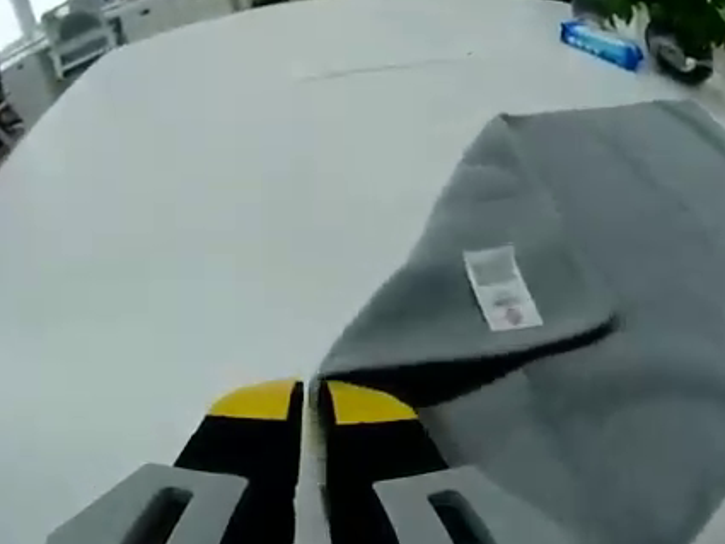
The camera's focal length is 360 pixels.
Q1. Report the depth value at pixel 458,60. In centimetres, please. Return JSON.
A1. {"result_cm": 40.2}

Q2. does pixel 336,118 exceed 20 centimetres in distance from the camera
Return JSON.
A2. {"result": true}

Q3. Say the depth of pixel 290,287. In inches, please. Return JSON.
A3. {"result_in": 7.6}

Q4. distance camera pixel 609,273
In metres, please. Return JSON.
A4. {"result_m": 0.183}

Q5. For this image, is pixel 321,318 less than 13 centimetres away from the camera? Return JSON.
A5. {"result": false}

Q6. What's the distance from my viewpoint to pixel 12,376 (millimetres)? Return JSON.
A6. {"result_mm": 143}

